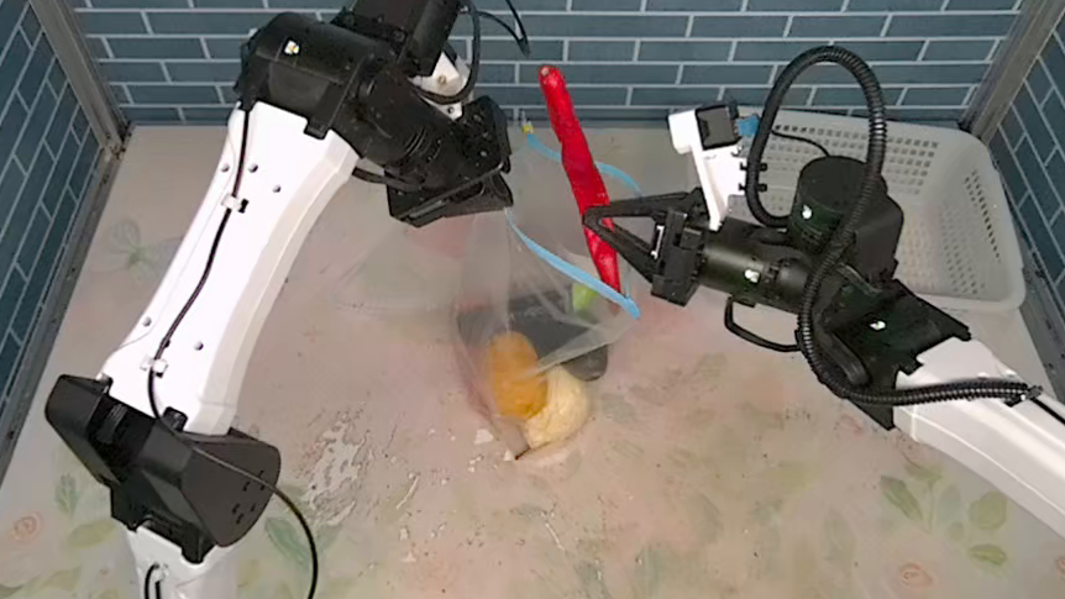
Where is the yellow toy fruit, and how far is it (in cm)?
(514, 381), 86.2 cm
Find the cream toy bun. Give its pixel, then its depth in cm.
(564, 408), 90.2 cm
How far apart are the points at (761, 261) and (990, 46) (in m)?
0.712
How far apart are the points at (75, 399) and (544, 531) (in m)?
0.529
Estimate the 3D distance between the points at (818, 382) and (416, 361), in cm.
51.7
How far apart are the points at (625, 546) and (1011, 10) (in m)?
0.806
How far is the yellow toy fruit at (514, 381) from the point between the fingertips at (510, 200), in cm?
20.1
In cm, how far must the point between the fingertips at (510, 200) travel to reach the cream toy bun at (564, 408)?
25.8
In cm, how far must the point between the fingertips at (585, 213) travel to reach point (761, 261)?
14.5
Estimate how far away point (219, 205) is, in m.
0.499
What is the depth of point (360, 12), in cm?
58.5
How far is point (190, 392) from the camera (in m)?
0.475
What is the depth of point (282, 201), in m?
0.500
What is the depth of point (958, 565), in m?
0.875
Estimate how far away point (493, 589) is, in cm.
85.5
